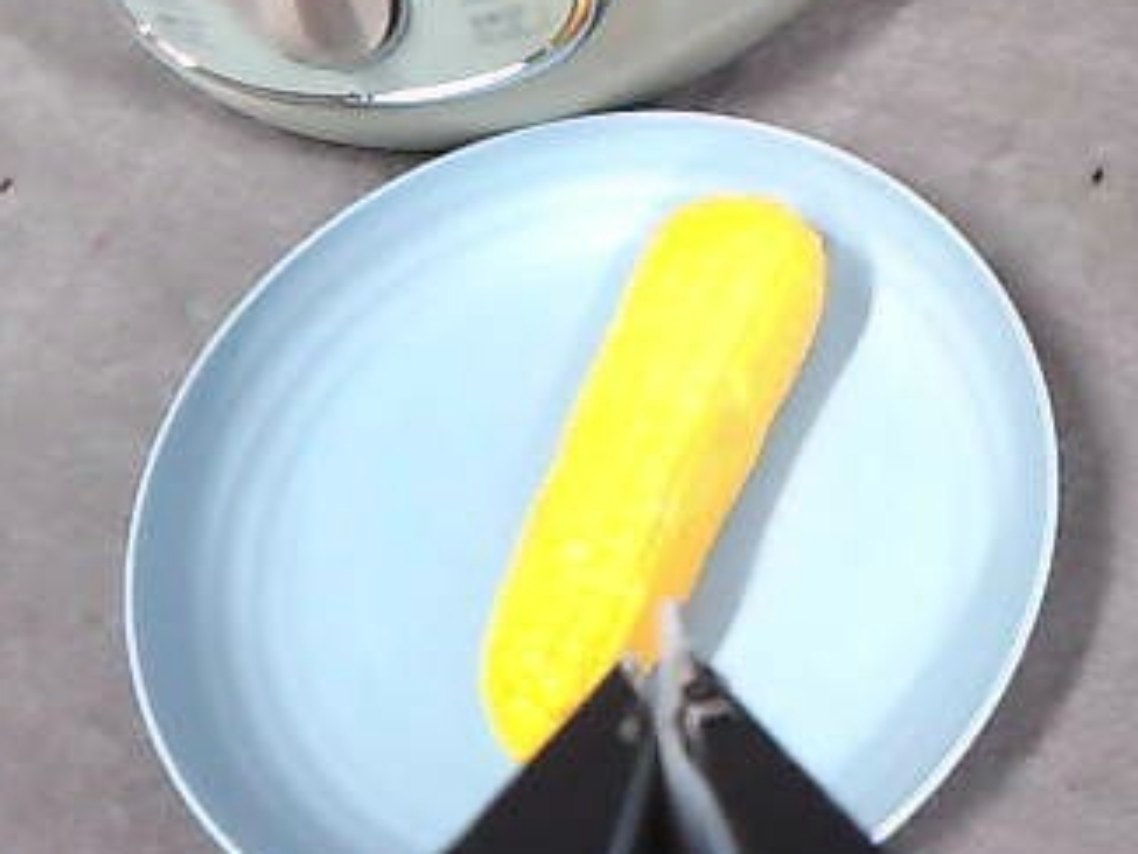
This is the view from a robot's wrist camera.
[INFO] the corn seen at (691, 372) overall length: 0.129 m
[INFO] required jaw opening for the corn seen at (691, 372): 0.037 m
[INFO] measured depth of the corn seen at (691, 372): 0.325 m
